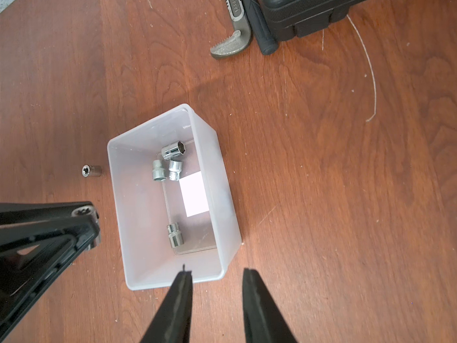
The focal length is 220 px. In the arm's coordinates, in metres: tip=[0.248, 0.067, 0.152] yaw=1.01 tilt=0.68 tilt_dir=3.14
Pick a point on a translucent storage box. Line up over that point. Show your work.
Translucent storage box: at (193, 202)
Going straight down, the gripper lands at: (275, 225)
Error right in the picture ≈ -0.097 m
Error up in the picture ≈ 0.018 m
Picture right, in the arm's axes = (cos(yaw), sin(yaw)) = (cos(1.01), sin(1.01)) = (0.532, 0.847)
Picture up, in the arm's axes = (-sin(yaw), cos(yaw)) = (-0.847, 0.532)
Move = error right * picture right + error up * picture up = -0.097 * (0.532, 0.847) + 0.018 * (-0.847, 0.532) = (-0.067, -0.073) m
New position = tip + move = (0.248, 0.067) + (-0.067, -0.073) = (0.181, -0.006) m
Distance to move = sqrt((-0.067)^2 + (-0.073)^2) = 0.099 m
Lined up before moving (within 0.02 m)? 0.099 >= 0.02, so no
